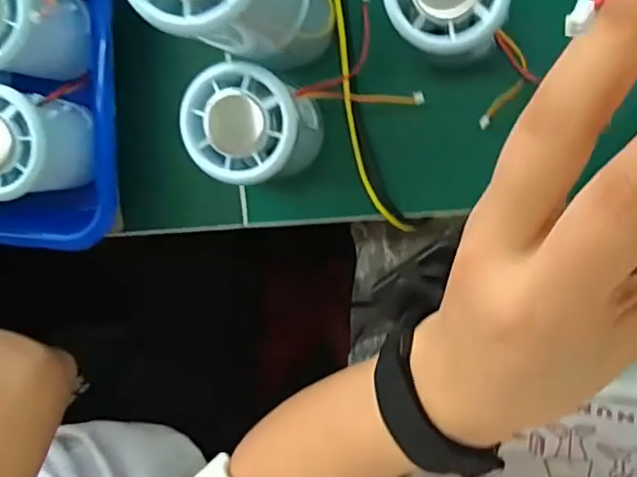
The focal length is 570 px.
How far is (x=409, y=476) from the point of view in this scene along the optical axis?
0.308 metres

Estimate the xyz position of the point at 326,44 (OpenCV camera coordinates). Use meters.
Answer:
(0.008, -0.109, 0.321)

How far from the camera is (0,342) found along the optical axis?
0.365 meters

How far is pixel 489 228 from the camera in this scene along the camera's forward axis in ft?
0.495

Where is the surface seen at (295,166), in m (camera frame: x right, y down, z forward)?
(-0.008, -0.036, 0.288)

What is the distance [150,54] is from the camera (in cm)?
40.8

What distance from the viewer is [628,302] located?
157mm

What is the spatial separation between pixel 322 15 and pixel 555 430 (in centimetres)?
27.4

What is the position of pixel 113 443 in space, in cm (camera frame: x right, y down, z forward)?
(-17.1, 18.0, 55.8)

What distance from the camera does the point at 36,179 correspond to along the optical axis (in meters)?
0.326

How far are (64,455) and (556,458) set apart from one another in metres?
0.405

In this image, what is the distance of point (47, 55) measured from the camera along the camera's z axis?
33.1 cm

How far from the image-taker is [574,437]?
315 mm

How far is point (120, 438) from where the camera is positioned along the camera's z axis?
567 millimetres

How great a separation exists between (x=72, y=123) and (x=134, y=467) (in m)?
0.325
